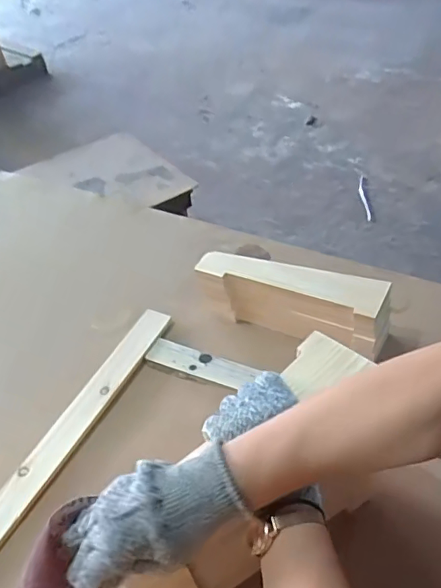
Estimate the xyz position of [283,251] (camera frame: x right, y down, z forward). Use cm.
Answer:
(12.9, -6.9, 104.6)

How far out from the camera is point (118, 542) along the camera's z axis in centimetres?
33.5

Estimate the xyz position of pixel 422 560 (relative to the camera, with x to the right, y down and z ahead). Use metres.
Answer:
(0.252, 0.332, 0.572)

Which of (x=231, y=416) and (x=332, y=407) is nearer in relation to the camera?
(x=332, y=407)

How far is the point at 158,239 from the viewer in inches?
44.09

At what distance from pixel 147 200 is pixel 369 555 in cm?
150.0

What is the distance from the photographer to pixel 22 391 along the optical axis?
0.858 meters

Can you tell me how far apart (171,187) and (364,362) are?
1467mm

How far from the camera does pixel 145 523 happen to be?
13.24 inches

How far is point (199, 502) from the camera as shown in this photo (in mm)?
343

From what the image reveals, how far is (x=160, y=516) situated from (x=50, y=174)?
175.2cm

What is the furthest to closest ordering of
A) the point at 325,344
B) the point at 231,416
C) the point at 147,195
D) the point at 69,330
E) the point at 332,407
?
the point at 147,195 > the point at 69,330 > the point at 325,344 > the point at 231,416 > the point at 332,407

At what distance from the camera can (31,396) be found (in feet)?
2.816

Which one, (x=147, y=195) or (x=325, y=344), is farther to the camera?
(x=147, y=195)

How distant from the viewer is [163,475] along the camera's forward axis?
0.367m

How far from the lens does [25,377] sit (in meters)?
0.875

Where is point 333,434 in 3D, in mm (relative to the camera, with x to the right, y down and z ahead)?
(79, 99, 338)

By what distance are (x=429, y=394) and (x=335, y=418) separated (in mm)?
64

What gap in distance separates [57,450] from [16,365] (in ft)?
0.653

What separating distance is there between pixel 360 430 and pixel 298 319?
1.657ft

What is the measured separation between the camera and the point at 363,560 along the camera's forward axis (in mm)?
581

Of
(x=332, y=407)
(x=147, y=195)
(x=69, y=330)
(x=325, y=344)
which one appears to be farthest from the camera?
(x=147, y=195)
